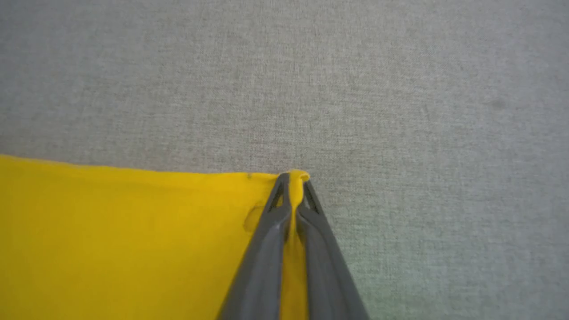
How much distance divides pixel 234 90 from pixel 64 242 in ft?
0.332

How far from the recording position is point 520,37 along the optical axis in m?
0.133

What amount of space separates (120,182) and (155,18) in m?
0.097

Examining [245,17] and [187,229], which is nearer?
[187,229]

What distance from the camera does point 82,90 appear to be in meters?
0.111

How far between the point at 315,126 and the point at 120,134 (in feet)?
0.312

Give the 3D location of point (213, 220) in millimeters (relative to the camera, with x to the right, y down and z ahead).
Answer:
(-31, 26, 95)

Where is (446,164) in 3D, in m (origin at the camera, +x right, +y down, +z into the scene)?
(0.079, 0.002, 0.107)

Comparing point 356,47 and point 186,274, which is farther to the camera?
point 356,47

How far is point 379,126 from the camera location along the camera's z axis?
0.110 m

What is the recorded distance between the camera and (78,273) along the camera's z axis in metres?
0.087

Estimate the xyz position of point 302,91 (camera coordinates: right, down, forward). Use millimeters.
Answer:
(9, -35, 114)

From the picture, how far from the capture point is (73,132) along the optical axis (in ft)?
0.342

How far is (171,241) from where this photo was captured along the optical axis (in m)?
0.092

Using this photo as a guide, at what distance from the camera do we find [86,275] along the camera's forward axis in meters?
0.087

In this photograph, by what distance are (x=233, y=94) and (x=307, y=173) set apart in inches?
2.16

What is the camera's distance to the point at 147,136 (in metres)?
0.104

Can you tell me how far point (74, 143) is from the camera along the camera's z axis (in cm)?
10.3

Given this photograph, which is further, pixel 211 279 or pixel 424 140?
pixel 424 140

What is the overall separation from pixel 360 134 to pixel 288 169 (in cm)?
4.0

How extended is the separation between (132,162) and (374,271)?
11.9cm
